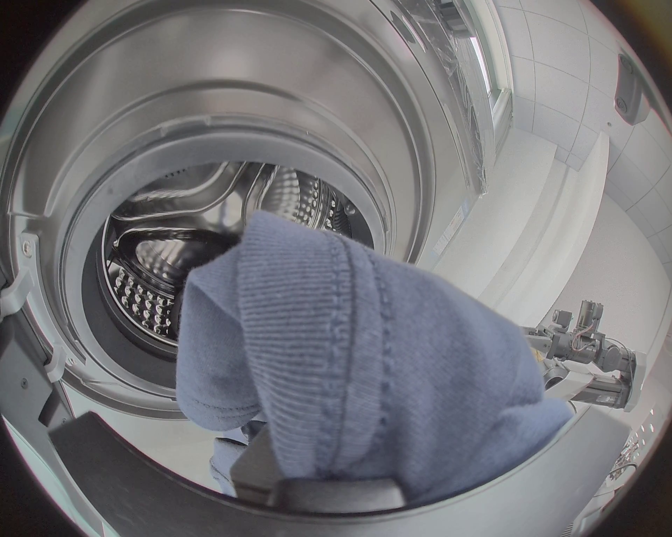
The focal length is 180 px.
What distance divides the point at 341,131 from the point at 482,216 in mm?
2670

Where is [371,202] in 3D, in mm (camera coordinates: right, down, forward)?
(29, -53, 141)

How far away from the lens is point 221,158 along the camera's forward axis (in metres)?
0.068

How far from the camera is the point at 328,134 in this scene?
0.297 feet

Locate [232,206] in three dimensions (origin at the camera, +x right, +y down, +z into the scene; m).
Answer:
(-0.202, -0.121, 0.314)

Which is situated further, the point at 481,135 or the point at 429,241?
the point at 429,241

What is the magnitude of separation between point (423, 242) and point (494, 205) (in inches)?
101.46

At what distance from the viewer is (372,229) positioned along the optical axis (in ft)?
0.532

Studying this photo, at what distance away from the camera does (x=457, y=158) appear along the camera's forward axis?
0.509 feet

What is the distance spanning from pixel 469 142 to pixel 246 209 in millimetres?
377

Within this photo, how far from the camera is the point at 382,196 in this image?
5.69 inches

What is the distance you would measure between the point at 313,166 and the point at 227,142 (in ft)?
0.159

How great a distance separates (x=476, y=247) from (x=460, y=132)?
8.157ft

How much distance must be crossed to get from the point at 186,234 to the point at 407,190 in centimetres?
39.0

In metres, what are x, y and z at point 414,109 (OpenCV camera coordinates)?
(0.056, -0.114, 0.098)

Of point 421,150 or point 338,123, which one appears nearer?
point 338,123

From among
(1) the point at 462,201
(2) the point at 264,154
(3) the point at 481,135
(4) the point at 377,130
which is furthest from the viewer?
(1) the point at 462,201

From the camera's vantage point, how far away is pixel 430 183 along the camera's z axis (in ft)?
0.527

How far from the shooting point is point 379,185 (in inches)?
5.35

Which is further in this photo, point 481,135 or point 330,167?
point 481,135

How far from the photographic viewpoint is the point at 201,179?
259 mm

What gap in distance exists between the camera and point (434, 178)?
0.158 m

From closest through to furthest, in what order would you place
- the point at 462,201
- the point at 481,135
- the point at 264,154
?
the point at 264,154, the point at 481,135, the point at 462,201
